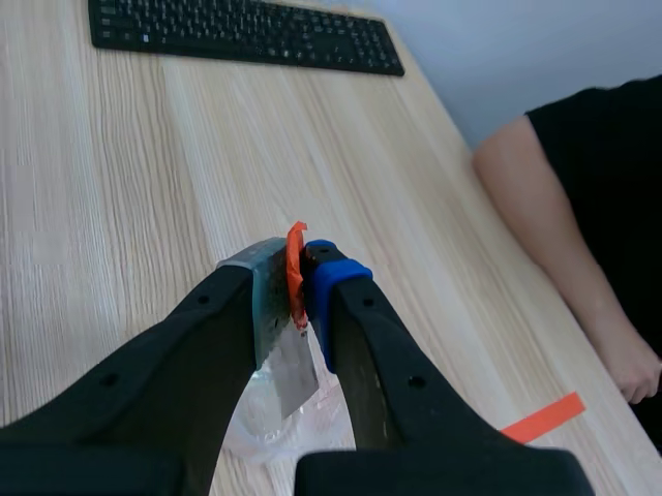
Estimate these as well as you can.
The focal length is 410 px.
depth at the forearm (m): 0.494
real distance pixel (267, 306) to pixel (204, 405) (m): 0.034
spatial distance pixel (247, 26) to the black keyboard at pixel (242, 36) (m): 0.027
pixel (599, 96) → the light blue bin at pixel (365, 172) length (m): not in this picture
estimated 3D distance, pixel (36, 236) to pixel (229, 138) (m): 0.205
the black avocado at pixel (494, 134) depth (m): not in this picture
